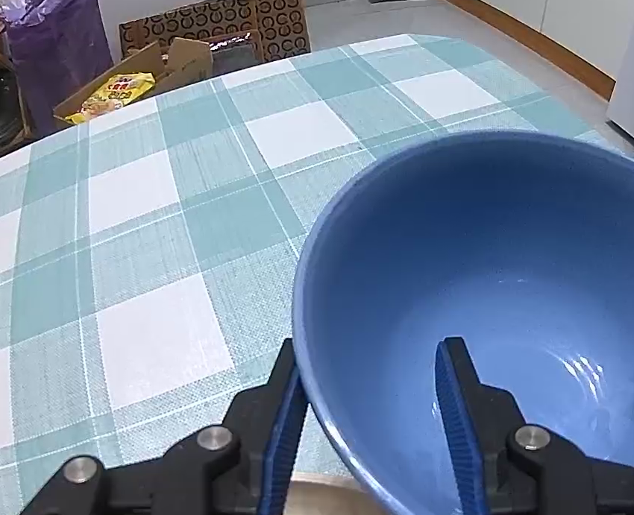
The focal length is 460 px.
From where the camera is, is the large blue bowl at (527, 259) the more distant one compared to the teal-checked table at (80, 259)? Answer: No.
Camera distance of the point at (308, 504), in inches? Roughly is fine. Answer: ~7 in.
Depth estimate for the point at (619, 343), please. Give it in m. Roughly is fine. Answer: ~0.17 m.
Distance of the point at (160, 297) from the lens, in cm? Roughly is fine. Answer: ~28 cm.
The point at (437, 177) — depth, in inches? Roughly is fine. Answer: ~7 in.
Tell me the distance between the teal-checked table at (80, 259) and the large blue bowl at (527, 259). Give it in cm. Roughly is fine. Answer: ~29 cm.
